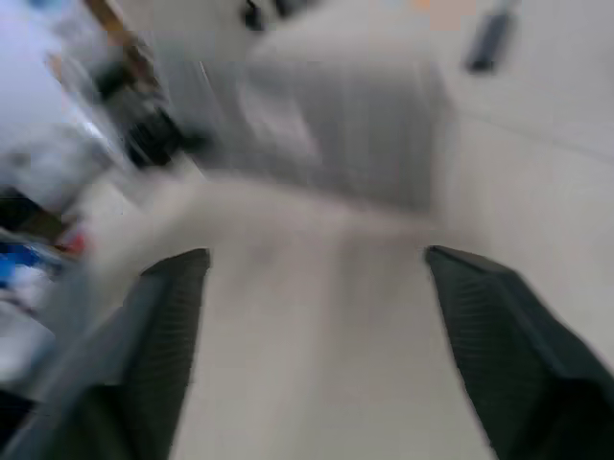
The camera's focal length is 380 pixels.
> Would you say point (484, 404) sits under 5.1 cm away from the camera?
No.
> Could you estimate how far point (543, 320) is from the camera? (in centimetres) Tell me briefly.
Around 6.4 cm.
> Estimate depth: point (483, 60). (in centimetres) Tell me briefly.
I'd say 41.6 cm.
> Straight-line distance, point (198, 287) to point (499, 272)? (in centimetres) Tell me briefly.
6.6 cm or so.
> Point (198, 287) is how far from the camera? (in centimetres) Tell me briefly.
Roughly 9.0 cm from the viewpoint.
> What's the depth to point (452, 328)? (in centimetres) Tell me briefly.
I'd say 8.7 cm.
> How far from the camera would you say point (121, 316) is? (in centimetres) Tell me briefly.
6.4 cm.
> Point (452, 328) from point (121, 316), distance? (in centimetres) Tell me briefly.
approx 7.0 cm
